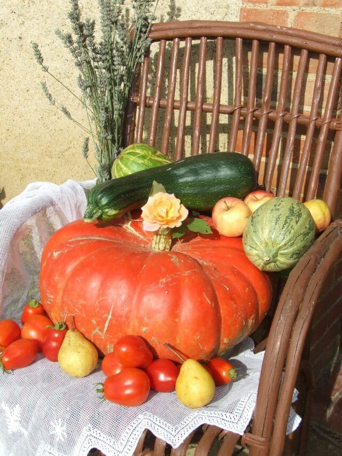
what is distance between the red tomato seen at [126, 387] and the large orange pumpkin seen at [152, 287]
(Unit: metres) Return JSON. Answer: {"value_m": 0.161}
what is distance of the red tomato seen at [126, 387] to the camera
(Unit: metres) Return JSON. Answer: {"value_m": 0.973}
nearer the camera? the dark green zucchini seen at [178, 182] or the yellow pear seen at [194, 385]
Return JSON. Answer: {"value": "yellow pear"}
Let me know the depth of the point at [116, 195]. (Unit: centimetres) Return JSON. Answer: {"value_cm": 112.9}
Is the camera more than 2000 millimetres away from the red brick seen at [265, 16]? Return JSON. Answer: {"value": false}
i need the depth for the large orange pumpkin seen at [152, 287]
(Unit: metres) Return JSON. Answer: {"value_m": 1.031}
